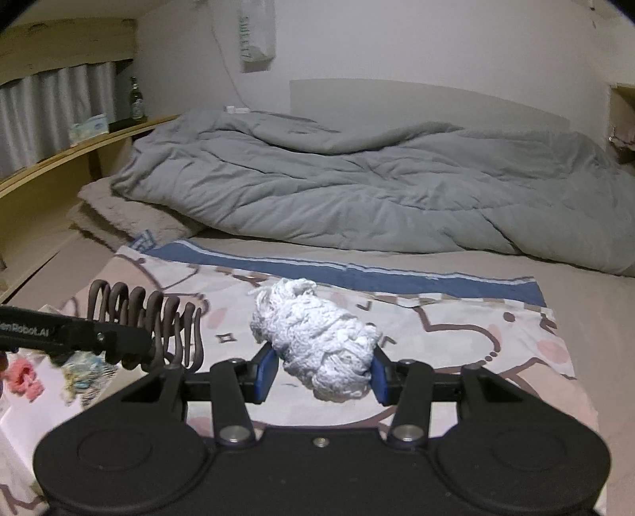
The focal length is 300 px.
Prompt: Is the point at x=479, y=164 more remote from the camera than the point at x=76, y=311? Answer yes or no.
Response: Yes.

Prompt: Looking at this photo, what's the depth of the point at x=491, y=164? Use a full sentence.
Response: From the lens, the point at x=491, y=164 is about 74.5cm away.

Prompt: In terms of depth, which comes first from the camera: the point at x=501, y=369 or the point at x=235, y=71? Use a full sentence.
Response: Of the point at x=501, y=369 and the point at x=235, y=71, nearest the camera position is the point at x=501, y=369.

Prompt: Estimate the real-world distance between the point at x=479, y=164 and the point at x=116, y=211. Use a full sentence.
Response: In the real scene, the point at x=479, y=164 and the point at x=116, y=211 are separated by 106.4cm, point to point.

